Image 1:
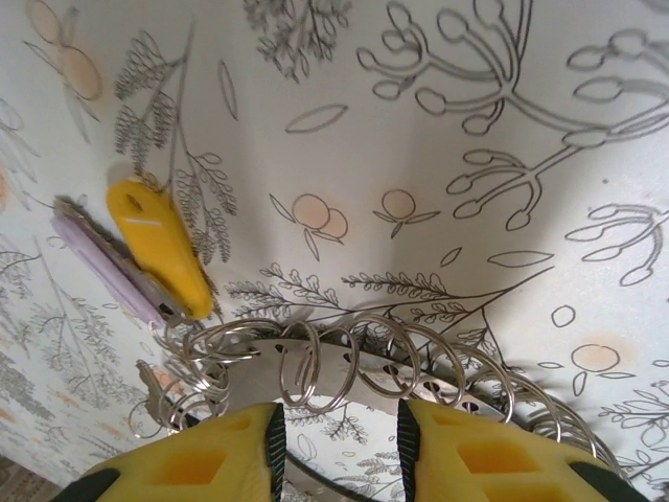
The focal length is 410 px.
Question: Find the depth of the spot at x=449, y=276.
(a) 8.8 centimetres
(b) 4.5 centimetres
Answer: a

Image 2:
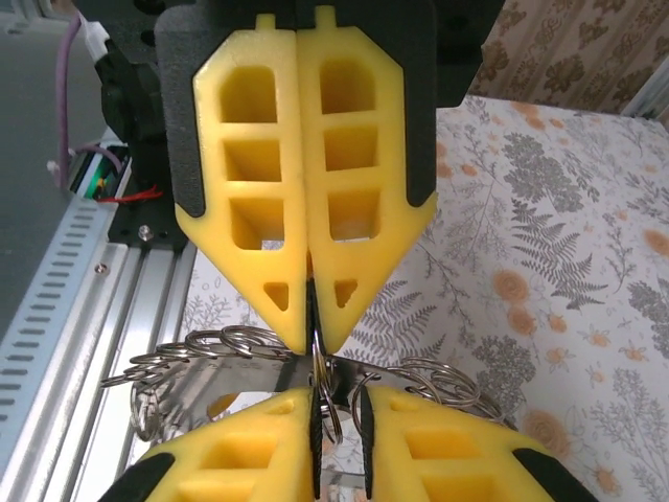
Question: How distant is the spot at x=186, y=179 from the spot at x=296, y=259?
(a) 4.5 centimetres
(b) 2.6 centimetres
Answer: b

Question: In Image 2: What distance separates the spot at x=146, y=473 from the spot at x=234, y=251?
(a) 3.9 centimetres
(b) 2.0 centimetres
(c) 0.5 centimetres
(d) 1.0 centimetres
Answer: a

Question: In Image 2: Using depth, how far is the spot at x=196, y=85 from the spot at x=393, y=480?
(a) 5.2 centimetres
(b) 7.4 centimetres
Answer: b

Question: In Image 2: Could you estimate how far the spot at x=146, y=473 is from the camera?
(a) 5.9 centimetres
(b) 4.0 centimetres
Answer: a

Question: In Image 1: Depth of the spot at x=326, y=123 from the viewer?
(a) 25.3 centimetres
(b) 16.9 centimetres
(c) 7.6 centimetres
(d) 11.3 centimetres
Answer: c

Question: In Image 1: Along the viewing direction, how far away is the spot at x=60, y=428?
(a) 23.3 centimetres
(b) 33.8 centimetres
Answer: b

